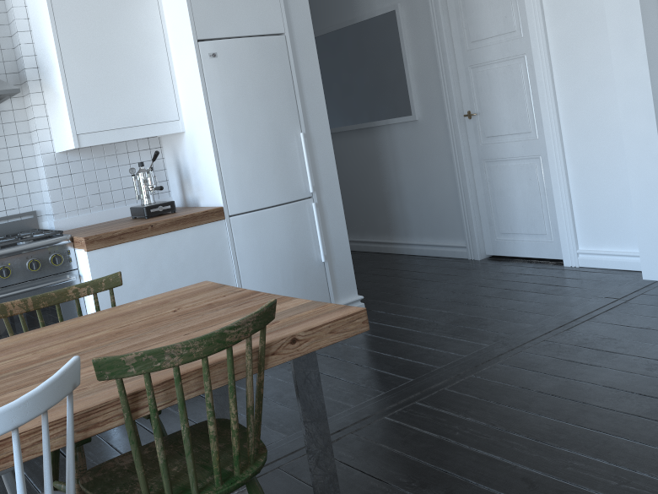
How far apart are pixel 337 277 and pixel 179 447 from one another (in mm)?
2707

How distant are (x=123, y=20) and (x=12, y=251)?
1.41 m

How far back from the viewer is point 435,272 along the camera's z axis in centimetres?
564

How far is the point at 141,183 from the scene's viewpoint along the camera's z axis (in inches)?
170

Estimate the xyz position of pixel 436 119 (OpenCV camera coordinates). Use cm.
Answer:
(86, -101, 583)

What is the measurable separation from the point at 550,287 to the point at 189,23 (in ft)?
8.84

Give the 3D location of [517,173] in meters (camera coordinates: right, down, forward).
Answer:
(1.38, -0.53, 5.37)

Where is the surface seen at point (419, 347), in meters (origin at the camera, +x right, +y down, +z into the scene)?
(0.48, 0.52, 3.96)

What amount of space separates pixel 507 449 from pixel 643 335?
1255mm

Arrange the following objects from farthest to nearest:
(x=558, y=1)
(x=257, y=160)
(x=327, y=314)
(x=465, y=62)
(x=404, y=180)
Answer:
(x=404, y=180)
(x=465, y=62)
(x=558, y=1)
(x=257, y=160)
(x=327, y=314)

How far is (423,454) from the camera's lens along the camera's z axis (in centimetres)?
277

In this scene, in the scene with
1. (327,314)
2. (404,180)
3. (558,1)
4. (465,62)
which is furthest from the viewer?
(404,180)

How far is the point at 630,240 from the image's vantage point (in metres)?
4.69

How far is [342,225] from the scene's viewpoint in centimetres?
473

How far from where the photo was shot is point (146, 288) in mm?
3947

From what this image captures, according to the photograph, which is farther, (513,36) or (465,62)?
(465,62)

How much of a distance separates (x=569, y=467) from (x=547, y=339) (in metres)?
1.31

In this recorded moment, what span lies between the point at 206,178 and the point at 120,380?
8.95 ft

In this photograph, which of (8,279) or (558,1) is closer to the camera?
(8,279)

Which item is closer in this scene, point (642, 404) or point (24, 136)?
point (642, 404)

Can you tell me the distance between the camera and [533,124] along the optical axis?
16.9 ft

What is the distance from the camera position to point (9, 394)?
1.87m

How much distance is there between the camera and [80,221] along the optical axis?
14.5 ft
